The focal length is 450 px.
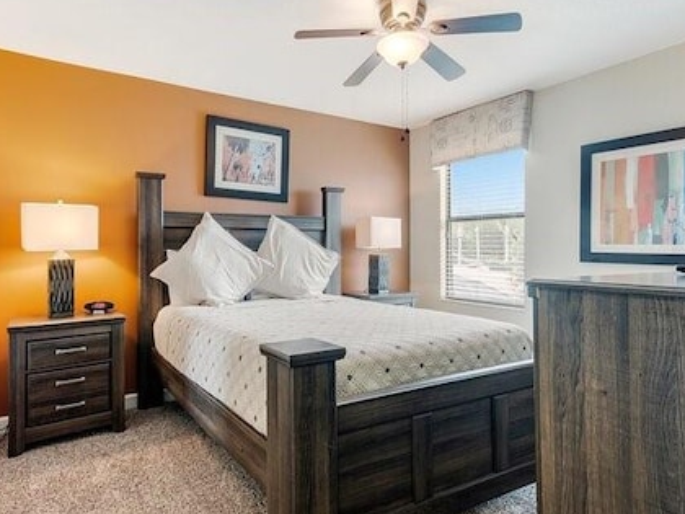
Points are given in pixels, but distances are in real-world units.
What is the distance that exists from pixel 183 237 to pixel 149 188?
46 centimetres

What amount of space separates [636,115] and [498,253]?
1.56 meters

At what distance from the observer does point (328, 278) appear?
3987 mm

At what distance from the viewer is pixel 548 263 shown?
3.85m

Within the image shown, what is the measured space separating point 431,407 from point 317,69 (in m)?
2.56

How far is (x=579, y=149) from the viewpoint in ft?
11.8

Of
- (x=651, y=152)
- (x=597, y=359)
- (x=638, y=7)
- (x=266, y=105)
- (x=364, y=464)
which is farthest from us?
(x=266, y=105)

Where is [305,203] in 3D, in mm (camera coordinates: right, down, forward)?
(-364, -522, 4351)

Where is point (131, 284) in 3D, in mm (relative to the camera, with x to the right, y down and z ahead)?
(-1637, 212, 3430)

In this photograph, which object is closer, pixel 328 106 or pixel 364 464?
pixel 364 464

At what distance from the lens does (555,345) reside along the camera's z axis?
111cm

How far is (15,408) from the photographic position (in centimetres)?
255

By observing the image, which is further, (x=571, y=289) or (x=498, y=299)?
(x=498, y=299)

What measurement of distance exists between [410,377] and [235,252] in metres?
1.98

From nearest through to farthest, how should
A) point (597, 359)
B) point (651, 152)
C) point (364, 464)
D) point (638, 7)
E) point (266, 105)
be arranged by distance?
point (597, 359) < point (364, 464) < point (638, 7) < point (651, 152) < point (266, 105)

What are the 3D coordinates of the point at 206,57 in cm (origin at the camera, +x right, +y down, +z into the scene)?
(-96, -140, 311)

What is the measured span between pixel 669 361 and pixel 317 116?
3.95m

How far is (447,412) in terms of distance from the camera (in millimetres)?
1969

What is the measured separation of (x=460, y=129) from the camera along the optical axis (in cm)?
439

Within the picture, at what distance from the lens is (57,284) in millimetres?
2876

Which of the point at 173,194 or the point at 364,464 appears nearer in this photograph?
the point at 364,464

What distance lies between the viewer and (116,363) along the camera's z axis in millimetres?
2887

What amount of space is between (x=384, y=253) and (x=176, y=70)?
259 cm
